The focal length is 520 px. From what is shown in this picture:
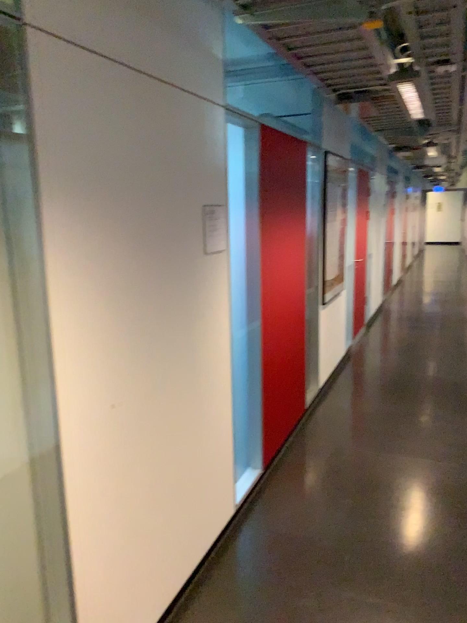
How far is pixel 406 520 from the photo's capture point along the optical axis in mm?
2773

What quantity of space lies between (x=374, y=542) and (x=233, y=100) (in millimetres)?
2702

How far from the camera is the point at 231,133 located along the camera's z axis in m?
2.53

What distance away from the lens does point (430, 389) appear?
4691 mm

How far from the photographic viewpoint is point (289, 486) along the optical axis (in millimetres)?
3150

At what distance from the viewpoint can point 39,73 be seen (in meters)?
1.31

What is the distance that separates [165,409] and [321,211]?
263 centimetres

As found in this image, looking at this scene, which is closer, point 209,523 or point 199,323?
point 199,323

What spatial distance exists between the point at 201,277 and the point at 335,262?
2.79m

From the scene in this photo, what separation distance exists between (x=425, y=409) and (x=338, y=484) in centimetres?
148

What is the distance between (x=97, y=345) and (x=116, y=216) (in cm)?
42

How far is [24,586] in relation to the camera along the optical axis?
1.51 meters

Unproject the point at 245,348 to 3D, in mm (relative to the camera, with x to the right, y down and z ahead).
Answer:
(72, 238, 2832)

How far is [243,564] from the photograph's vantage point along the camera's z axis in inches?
96.7

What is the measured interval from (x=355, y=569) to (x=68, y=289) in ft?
6.23

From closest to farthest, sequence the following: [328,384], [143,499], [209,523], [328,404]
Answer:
[143,499] → [209,523] → [328,404] → [328,384]

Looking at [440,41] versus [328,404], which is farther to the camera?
[328,404]

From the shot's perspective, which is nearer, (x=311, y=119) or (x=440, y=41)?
(x=440, y=41)

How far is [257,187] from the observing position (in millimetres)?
2867

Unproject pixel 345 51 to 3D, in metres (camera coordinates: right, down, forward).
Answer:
(0.47, -1.05, 2.15)

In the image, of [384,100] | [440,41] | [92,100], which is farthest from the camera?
[384,100]

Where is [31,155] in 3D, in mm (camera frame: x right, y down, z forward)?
(-521, -386, 1339)

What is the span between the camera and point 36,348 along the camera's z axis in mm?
1445
